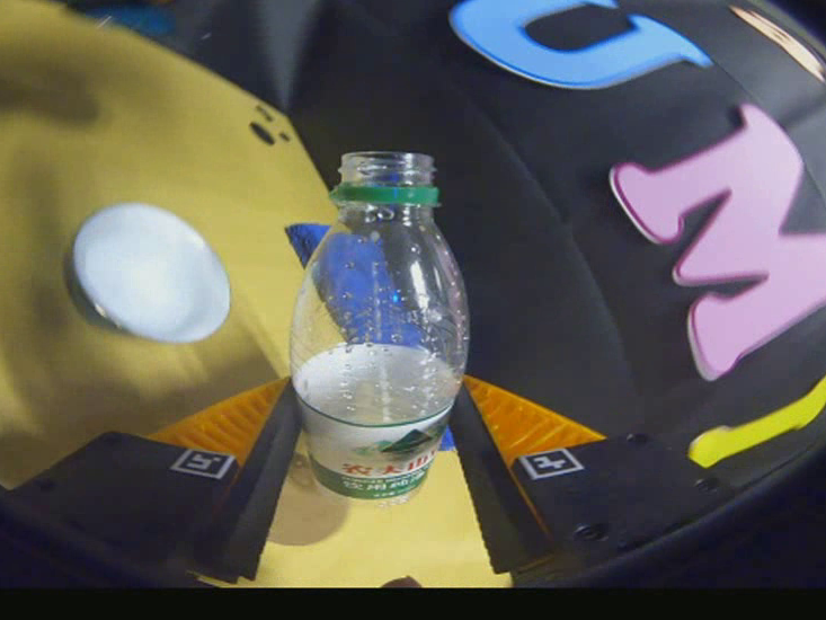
The real width of the bottle is roughly 5.8 centimetres.
